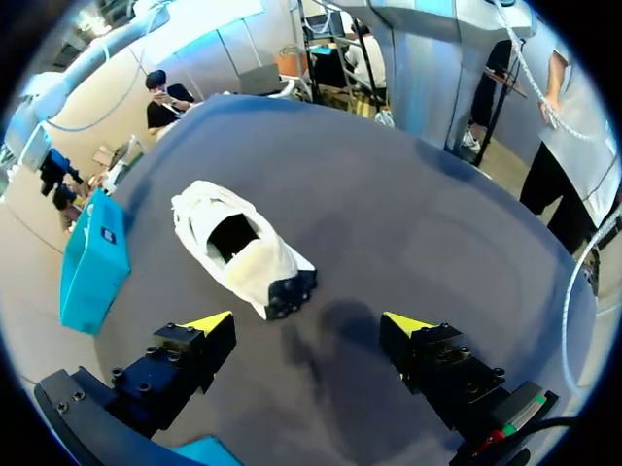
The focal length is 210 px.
Operator: How far into the scene is the surface at <171, 282>, counting from the camera?
1) 55.3 cm 2) 31.3 cm
Robot: 2
Operator: The surface at <138, 240> and the surface at <210, 148>: which is further from the camera?
1) the surface at <210, 148> 2) the surface at <138, 240>
Robot: 1
Operator: What is the depth value of the surface at <161, 96>?
1) 107.4 cm 2) 49.1 cm 3) 234.8 cm
Robot: 1
